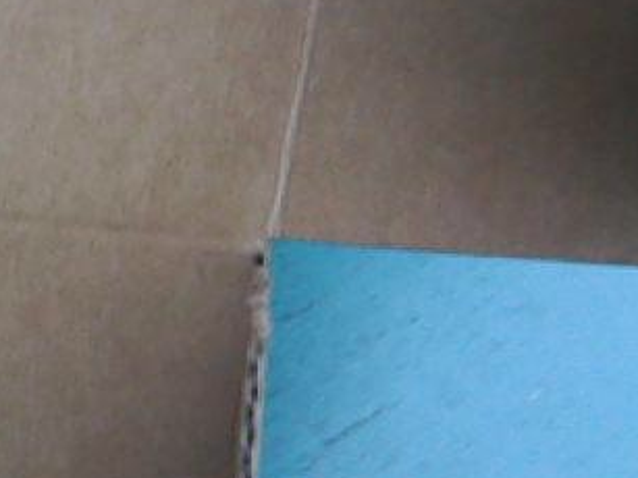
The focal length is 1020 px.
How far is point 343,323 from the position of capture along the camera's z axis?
0.388 metres

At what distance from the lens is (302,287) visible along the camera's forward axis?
38.9cm

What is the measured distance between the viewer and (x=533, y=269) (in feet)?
1.384

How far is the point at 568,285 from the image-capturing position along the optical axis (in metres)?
0.422

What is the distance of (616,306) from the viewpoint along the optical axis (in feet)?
1.390

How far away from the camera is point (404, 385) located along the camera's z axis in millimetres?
386

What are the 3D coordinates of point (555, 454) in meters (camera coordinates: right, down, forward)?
(0.088, 0.081, 0.391)

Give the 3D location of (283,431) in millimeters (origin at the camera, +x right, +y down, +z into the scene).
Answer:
(-13, 69, 366)

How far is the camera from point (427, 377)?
389 millimetres

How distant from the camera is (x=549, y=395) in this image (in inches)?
15.76

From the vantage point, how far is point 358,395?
0.379 meters
